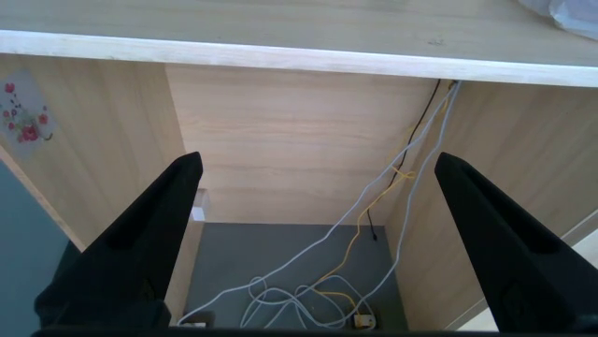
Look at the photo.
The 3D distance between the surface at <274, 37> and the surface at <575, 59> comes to twenty-five centimetres.
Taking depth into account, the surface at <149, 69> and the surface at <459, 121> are seventy-four centimetres apart.
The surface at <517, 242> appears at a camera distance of nine centimetres.
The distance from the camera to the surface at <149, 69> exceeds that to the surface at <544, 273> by fifty-nine centimetres.
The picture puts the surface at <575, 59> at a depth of twenty-seven centimetres.
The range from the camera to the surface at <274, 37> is twenty-five centimetres.
